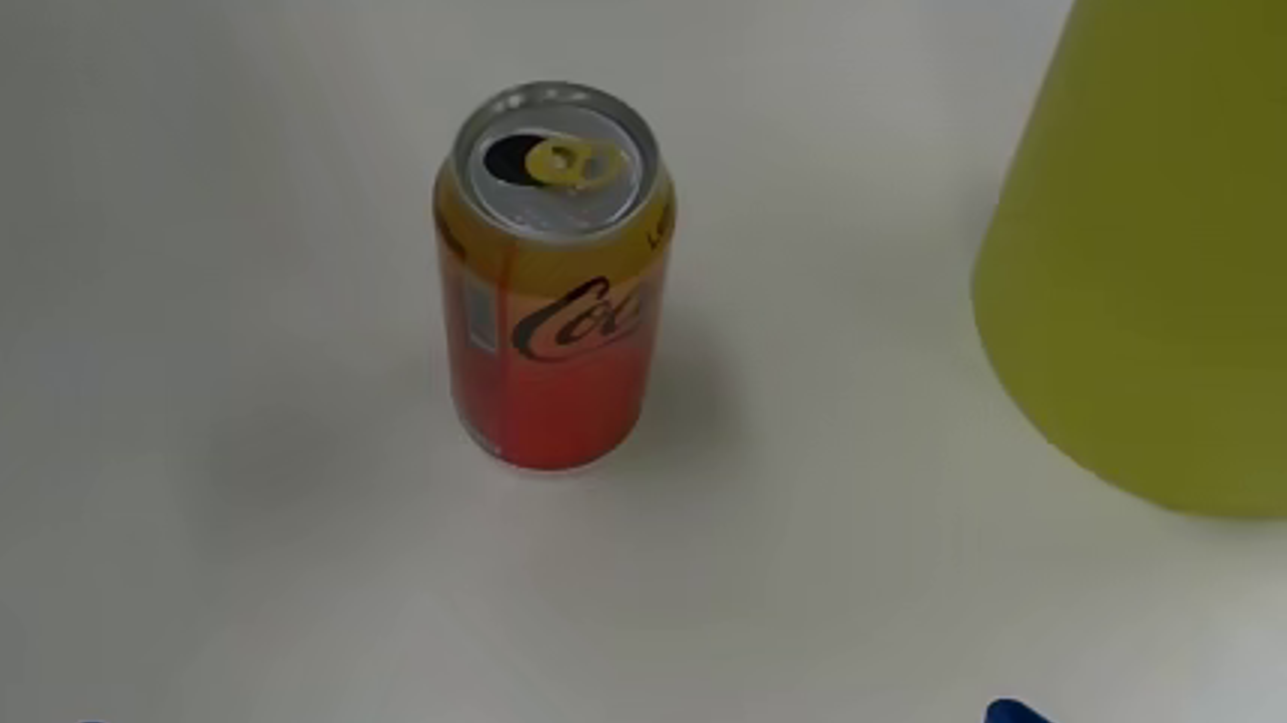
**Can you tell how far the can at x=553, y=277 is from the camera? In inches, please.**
11.8 inches

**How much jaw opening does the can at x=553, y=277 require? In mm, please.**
60 millimetres

